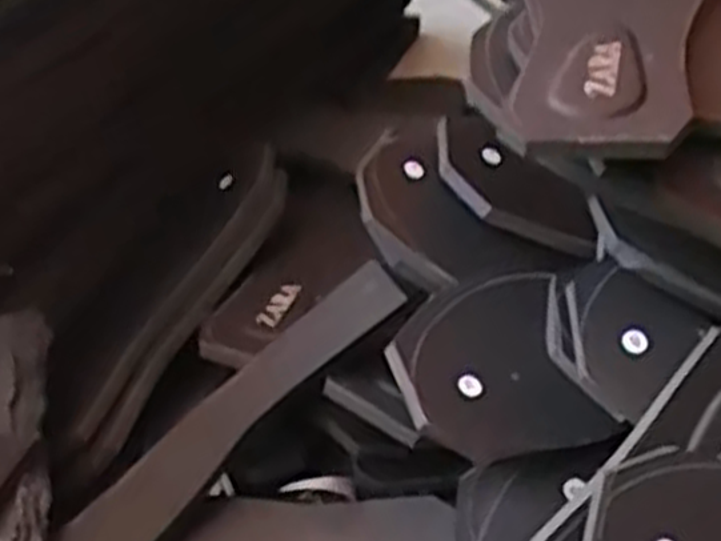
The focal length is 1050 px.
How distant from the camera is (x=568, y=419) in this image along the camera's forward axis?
1.613ft

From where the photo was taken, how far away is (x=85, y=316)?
70.7 centimetres

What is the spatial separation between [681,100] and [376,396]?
216 mm

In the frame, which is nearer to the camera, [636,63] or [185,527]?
[636,63]

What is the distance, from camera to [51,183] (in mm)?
669

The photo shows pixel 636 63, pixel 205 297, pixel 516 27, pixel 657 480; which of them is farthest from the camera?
pixel 205 297

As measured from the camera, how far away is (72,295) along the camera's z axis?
695 mm

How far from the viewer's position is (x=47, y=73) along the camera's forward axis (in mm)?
670

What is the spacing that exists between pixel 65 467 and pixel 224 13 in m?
0.368

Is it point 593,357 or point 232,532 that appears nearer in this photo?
point 593,357

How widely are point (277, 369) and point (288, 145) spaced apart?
0.400m

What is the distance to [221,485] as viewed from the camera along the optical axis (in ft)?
1.973

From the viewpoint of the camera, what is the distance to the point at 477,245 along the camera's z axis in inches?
22.55

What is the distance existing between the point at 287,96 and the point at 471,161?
0.342m

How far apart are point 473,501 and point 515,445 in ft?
0.142

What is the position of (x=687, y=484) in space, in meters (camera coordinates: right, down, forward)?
(0.130, 0.086, 0.422)

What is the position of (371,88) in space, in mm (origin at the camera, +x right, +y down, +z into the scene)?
(10, -173, 1005)

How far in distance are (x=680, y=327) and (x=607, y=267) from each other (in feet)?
0.138

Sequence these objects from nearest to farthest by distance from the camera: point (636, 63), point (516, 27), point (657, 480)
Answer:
point (657, 480)
point (636, 63)
point (516, 27)

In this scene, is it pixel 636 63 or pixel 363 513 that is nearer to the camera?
pixel 636 63

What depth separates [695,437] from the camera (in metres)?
0.434

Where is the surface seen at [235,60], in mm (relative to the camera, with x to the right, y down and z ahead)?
(-100, -167, 833)

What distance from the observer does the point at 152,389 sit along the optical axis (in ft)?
2.077
